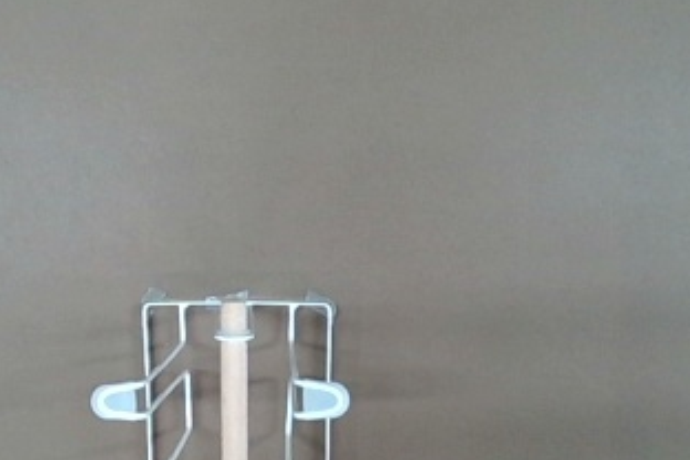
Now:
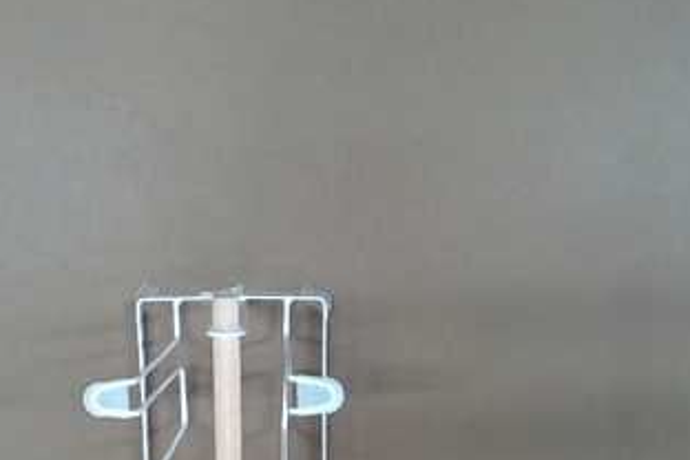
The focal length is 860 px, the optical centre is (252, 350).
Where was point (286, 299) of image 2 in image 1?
[291, 305]
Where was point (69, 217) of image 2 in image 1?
[77, 221]
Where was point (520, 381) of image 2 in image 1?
[523, 388]
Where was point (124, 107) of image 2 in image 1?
[133, 112]
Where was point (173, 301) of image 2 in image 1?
[179, 306]
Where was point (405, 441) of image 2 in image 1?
[408, 446]
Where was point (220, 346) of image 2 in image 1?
[227, 350]
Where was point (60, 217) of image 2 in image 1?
[68, 221]
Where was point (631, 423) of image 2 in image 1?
[632, 430]
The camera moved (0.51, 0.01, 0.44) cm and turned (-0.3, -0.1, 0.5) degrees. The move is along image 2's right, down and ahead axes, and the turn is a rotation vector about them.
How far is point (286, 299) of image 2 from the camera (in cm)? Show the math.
Same point in image 1: (291, 305)
Lens distortion: small
Corrected for the turn = (291, 305) rotated by (0.3, 0.1, -0.5) degrees = (292, 300)
Disparity in x = 292 - 286 = 6 px, too small to triangulate
Estimated depth ≈ 60.2 cm
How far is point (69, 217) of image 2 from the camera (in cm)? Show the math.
Same point in image 1: (77, 221)
Lens distortion: small
Corrected for the turn = (77, 221) rotated by (0.3, 0.1, -0.5) degrees = (77, 218)
Disparity in x = 77 - 69 = 8 px, too small to triangulate
Estimated depth ≈ 59.9 cm
